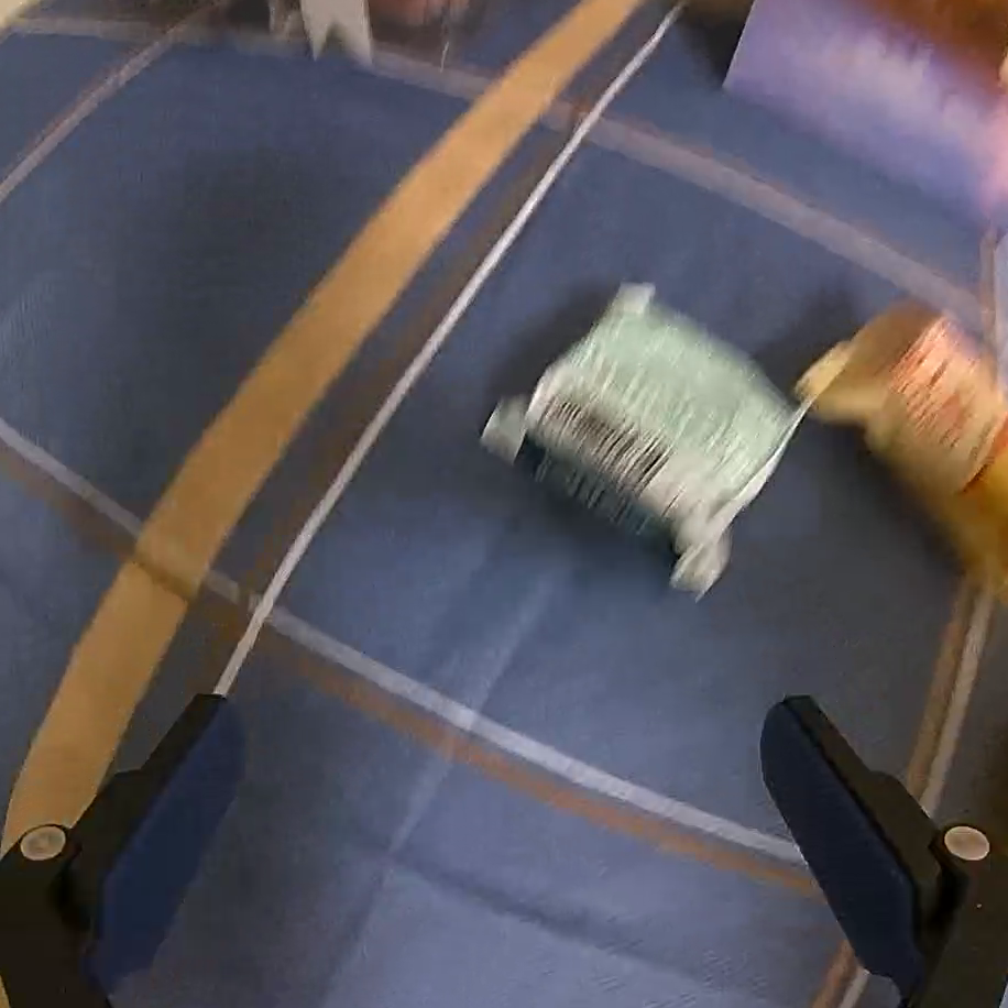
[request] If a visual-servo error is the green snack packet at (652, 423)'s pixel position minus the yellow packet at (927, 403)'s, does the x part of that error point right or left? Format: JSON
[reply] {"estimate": "left"}
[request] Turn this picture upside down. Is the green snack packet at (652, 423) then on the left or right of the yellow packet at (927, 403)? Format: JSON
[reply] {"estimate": "right"}
